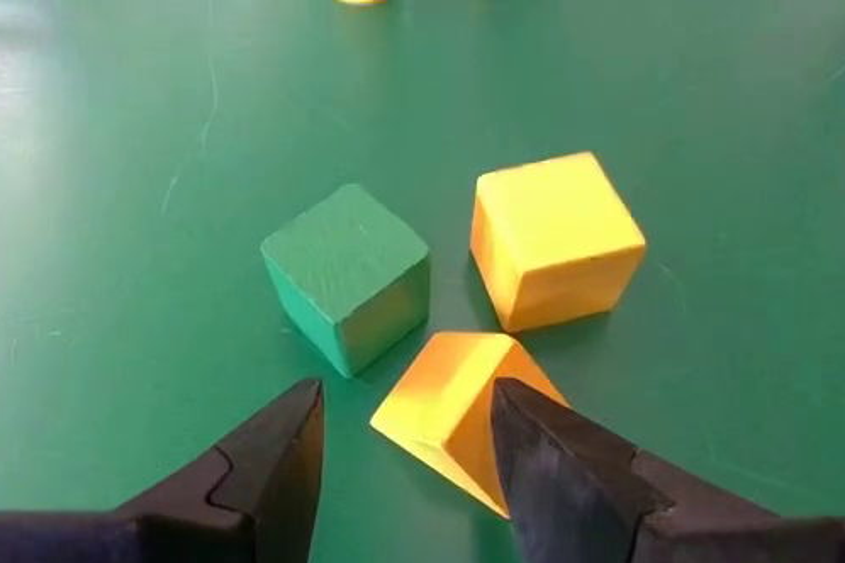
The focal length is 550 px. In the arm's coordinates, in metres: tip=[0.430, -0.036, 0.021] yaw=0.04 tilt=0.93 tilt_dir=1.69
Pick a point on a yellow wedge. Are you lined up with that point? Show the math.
Yellow wedge: at (453, 404)
Spot straight below the gripper: (415, 425)
Error right in the image ≈ 0.008 m
Error up in the image ≈ 0.003 m
Image right, in the arm's axes = (cos(yaw), sin(yaw)) = (cos(0.04), sin(0.04)) = (0.999, 0.040)
Image up, in the arm's axes = (-sin(yaw), cos(yaw)) = (-0.040, 0.999)
Move = error right × image right + error up × image up = 0.008 × (0.999, 0.040) + 0.003 × (-0.040, 0.999) = (0.008, 0.003) m
Target = tip + move = (0.430, -0.036) + (0.008, 0.003) = (0.438, -0.033) m
Distance to move = √(0.008² + 0.003²) = 0.009 m
Lined up (within 0.02 m)? 0.009 < 0.02, so yes
